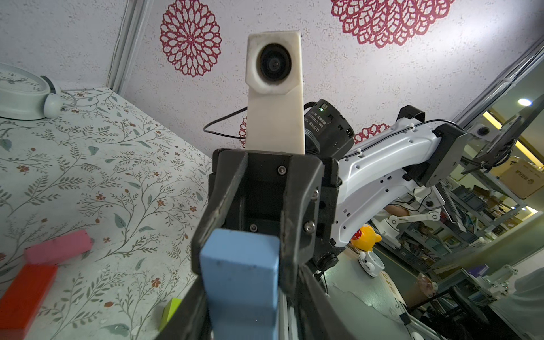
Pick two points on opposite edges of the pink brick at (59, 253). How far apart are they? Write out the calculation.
Real size ≈ 3.4 cm
Edges: (54, 238), (62, 262)
Apparent size = √((62 - 54)² + (262 - 238)²) = 25 px
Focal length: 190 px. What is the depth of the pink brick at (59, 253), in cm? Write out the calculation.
Depth = focal length × real size / apparent size = 190 × 3.4 / 25 = 25.8 cm
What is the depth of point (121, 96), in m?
0.679
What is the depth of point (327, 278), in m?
0.546
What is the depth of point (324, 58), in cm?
58.0
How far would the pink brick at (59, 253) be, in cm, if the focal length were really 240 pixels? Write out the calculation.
Depth = focal length × real size / apparent size = 240 × 3.4 / 25 = 32.6 cm
